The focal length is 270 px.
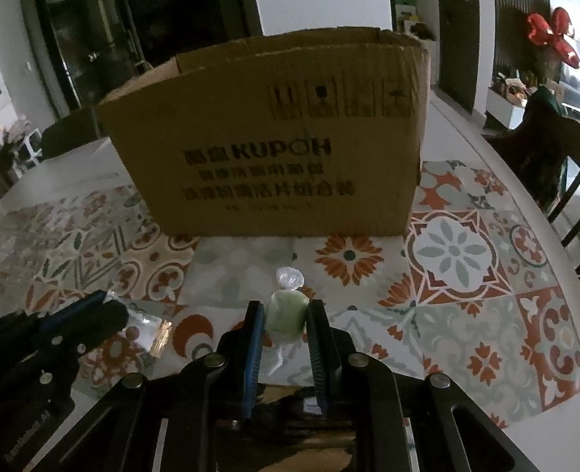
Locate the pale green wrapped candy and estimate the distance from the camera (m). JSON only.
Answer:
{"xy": [284, 318], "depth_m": 0.118}

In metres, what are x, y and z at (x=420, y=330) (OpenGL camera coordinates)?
(0.088, -0.063, -0.160)

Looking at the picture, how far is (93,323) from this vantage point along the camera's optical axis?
0.108 metres

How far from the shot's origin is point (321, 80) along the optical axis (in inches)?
5.12

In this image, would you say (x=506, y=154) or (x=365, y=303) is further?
(x=506, y=154)

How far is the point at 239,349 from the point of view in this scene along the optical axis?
84 millimetres

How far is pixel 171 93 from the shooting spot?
0.142 meters

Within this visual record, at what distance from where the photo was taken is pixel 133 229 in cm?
28.2

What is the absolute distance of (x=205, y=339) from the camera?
178mm

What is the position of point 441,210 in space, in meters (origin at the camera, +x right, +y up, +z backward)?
(0.145, 0.024, -0.231)

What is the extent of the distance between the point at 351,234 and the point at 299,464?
0.570ft

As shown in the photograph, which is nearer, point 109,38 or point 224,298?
point 224,298

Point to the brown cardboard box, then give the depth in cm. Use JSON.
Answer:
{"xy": [281, 160], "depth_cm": 17.5}

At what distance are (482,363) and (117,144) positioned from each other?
1.012ft

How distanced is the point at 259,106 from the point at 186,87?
0.157ft

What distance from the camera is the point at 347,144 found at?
159mm

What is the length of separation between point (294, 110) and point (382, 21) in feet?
4.081

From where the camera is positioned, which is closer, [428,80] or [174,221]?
[428,80]

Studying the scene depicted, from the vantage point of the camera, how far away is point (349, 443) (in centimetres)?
10.9
